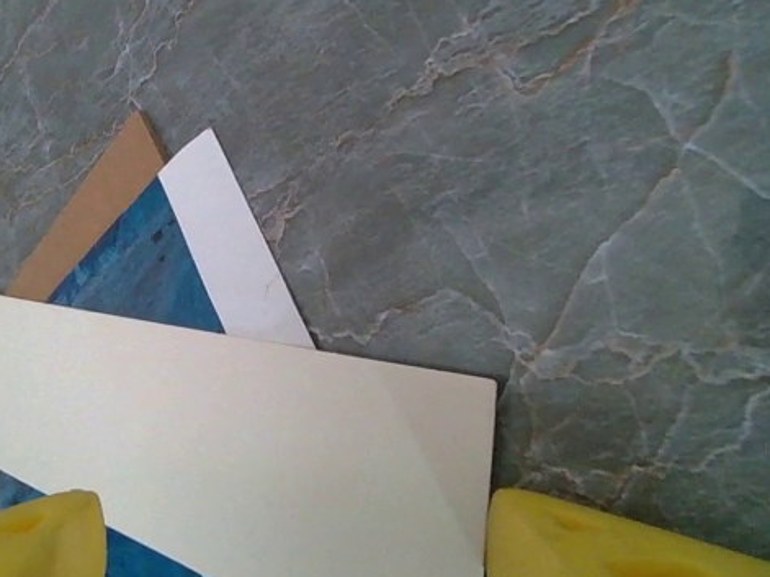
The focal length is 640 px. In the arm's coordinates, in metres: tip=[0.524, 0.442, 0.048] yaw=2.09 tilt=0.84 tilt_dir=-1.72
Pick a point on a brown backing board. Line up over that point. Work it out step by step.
Brown backing board: pixel (90, 205)
Where the gripper would land: (369, 491)
Error right in the picture ≈ -0.080 m
Error up in the picture ≈ 0.056 m
Picture right, in the arm's axes = (cos(yaw), sin(yaw)) = (cos(2.09), sin(2.09)) = (-0.496, 0.868)
Picture up, in the arm's axes = (-sin(yaw), cos(yaw)) = (-0.868, -0.496)
Move = error right × picture right + error up × picture up = -0.080 × (-0.496, 0.868) + 0.056 × (-0.868, -0.496) = (-0.009, -0.097) m
Target = tip + move = (0.524, 0.442) + (-0.009, -0.097) = (0.515, 0.345) m
Distance to move = √((-0.009)² + (-0.097)²) = 0.097 m
Already lined up (within 0.02 m)? 0.097 ≥ 0.02, so no
